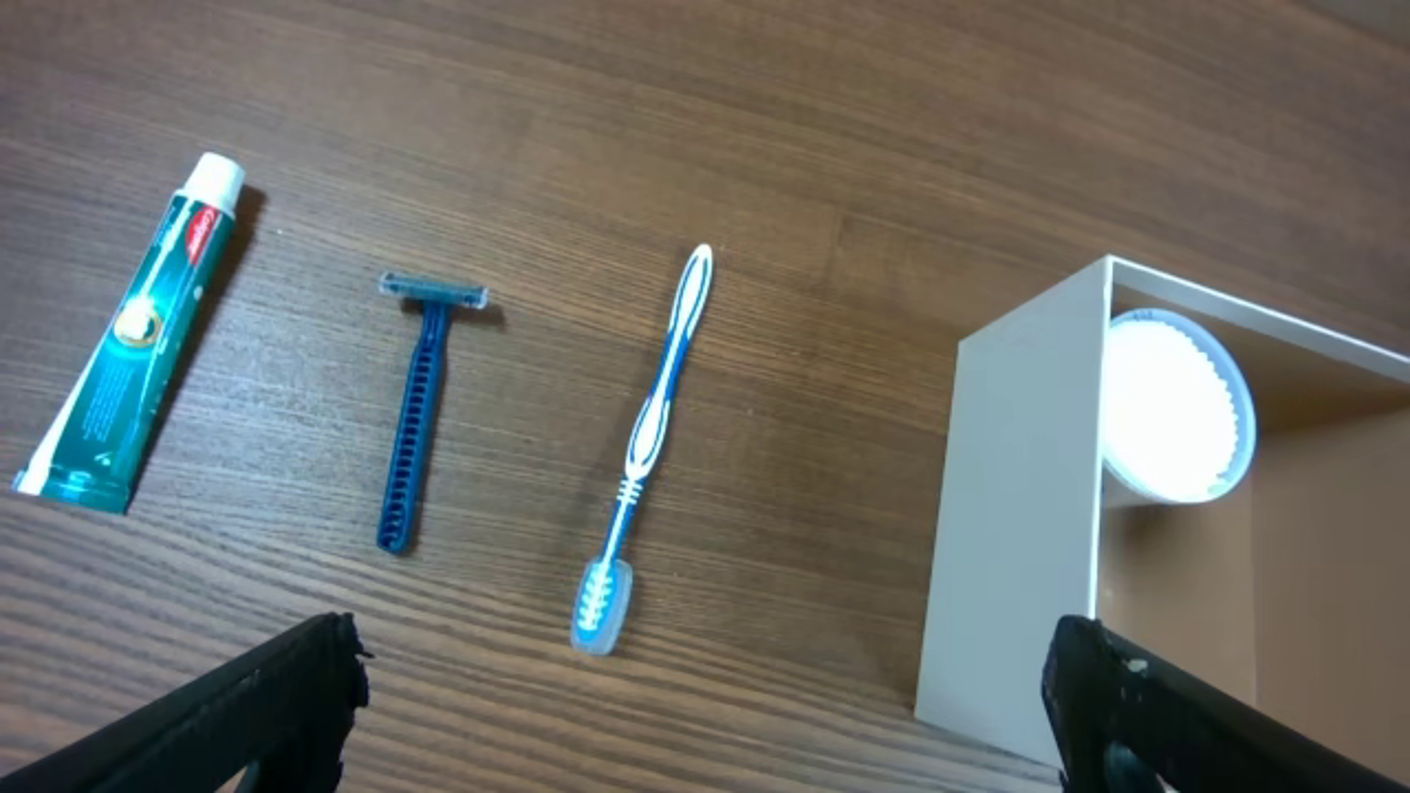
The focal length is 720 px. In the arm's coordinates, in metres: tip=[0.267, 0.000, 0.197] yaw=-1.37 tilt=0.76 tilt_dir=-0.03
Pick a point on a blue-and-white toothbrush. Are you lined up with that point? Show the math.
Blue-and-white toothbrush: at (604, 591)
Where the gripper would land if it went straight down: (596, 619)
Gap right in the image ≈ 0.003 m
Gap up in the image ≈ 0.011 m
Image right, in the arm's axes = (cos(yaw), sin(yaw)) = (cos(-1.37), sin(-1.37)) = (0.199, -0.980)
Image up, in the arm's axes = (-sin(yaw), cos(yaw)) = (0.980, 0.199)
Move = gap right × image right + gap up × image up = 0.003 × (0.199, -0.980) + 0.011 × (0.980, 0.199) = (0.011, -0.001) m
Goal = tip + move = (0.267, 0.000) + (0.011, -0.001) = (0.278, -0.001) m
Length of the move = √(0.011² + (-0.001)²) = 0.011 m
Lined up (within 0.02 m)? 0.011 < 0.02, so yes
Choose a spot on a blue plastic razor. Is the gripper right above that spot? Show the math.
Blue plastic razor: at (443, 296)
Where the gripper would land if it went straight down: (596, 619)
Gap right in the image ≈ -0.070 m
Gap up in the image ≈ 0.128 m
Image right, in the arm's axes = (cos(yaw), sin(yaw)) = (cos(-1.37), sin(-1.37)) = (0.199, -0.980)
Image up, in the arm's axes = (-sin(yaw), cos(yaw)) = (0.980, 0.199)
Move = gap right × image right + gap up × image up = -0.070 × (0.199, -0.980) + 0.128 × (0.980, 0.199) = (0.112, 0.094) m
Goal = tip + move = (0.267, 0.000) + (0.112, 0.094) = (0.379, 0.094) m
Length of the move = √(0.112² + 0.094²) = 0.146 m
Lined up (within 0.02 m)? 0.146 ≥ 0.02, so no
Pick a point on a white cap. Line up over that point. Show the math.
White cap: at (217, 175)
Where the gripper would land if it went straight down: (596, 619)
Gap right in the image ≈ -0.161 m
Gap up in the image ≈ 0.170 m
Image right, in the arm's axes = (cos(yaw), sin(yaw)) = (cos(-1.37), sin(-1.37)) = (0.199, -0.980)
Image up, in the arm's axes = (-sin(yaw), cos(yaw)) = (0.980, 0.199)
Move = gap right × image right + gap up × image up = -0.161 × (0.199, -0.980) + 0.170 × (0.980, 0.199) = (0.135, 0.192) m
Goal = tip + move = (0.267, 0.000) + (0.135, 0.192) = (0.402, 0.192) m
Length of the move = √(0.135² + 0.192²) = 0.235 m
Lined up already (within 0.02 m)? 0.235 ≥ 0.02, so no
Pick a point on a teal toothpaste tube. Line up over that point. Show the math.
Teal toothpaste tube: at (84, 461)
Where the gripper would land if it went straight down: (596, 619)
Gap right in the image ≈ -0.189 m
Gap up in the image ≈ 0.054 m
Image right, in the arm's axes = (cos(yaw), sin(yaw)) = (cos(-1.37), sin(-1.37)) = (0.199, -0.980)
Image up, in the arm's axes = (-sin(yaw), cos(yaw)) = (0.980, 0.199)
Move = gap right × image right + gap up × image up = -0.189 × (0.199, -0.980) + 0.054 × (0.980, 0.199) = (0.015, 0.196) m
Goal = tip + move = (0.267, 0.000) + (0.015, 0.196) = (0.282, 0.196) m
Length of the move = √(0.015² + 0.196²) = 0.197 m
Lined up already (within 0.02 m)? 0.197 ≥ 0.02, so no
